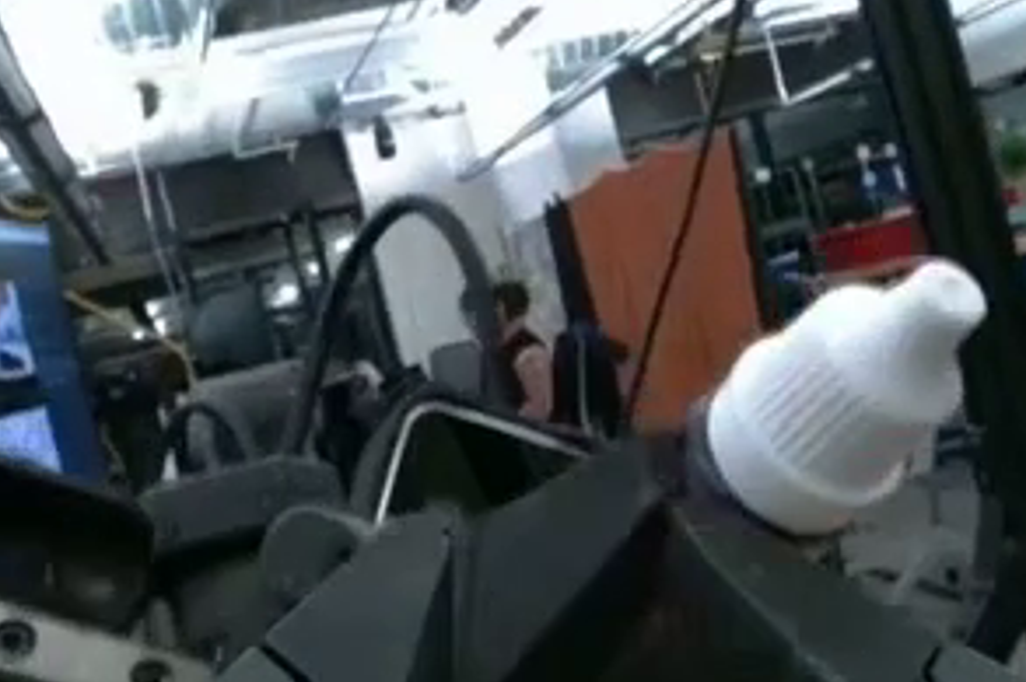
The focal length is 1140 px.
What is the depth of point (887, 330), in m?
0.094
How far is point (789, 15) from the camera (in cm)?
510.6
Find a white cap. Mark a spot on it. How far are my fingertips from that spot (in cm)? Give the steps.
Where the fingertips would meet: at (549, 535), depth ~ 11.0 cm
White cap: at (835, 396), depth ~ 9.6 cm
Forward = object depth - fingertip depth = 9.6 - 11.0 = -1.4 cm
Right of the fingertips ~ 2.3 cm
Down from the fingertips ~ -1.4 cm
Straight-line distance = sqrt(forward**2 + right**2 + down**2) = sqrt((-1.4)**2 + 2.3**2 + (-1.4)**2) = 3.0 cm
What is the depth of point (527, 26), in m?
5.121
